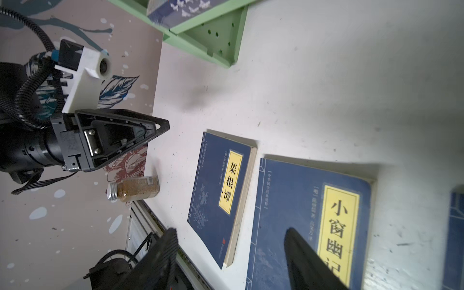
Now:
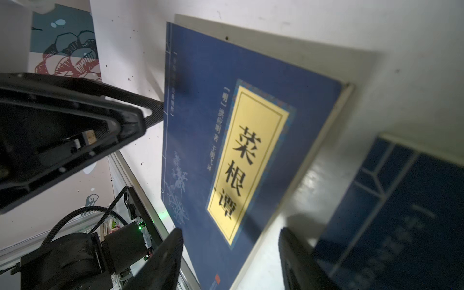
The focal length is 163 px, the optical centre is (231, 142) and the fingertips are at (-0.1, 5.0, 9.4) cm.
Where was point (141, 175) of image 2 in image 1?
[168, 216]
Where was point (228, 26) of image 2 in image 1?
[226, 134]
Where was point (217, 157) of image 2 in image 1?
[223, 176]
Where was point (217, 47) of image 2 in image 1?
[223, 140]
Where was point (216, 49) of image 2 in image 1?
[222, 140]
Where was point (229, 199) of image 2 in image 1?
[228, 192]
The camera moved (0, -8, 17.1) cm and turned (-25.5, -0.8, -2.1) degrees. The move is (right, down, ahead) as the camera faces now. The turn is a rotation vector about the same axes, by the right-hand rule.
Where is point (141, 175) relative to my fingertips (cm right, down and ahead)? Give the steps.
In image 1: (168, 216)
Lens distortion: small, but non-square pixels can throw off triangulation
Depth by eye: about 29.2 cm
Right of the camera: about -16.2 cm
Down from the camera: about 5.5 cm
Offset = (right, down, depth) - fingertips = (-16.2, 5.5, 29.2) - (-0.1, 5.0, 9.4) = (-16.1, 0.5, 19.8) cm
Between the fingers? no
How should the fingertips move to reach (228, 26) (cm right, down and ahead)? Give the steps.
In image 1: (226, 134)
Lens distortion: small, but non-square pixels can throw off triangulation
Depth by eye: about 9.4 cm
Right of the camera: about -0.2 cm
Down from the camera: about -6.3 cm
Offset = (right, down, depth) - fingertips = (-0.2, -6.3, 9.4) - (-0.1, 5.0, 9.4) = (-0.1, -11.3, 0.0) cm
Between the fingers? no
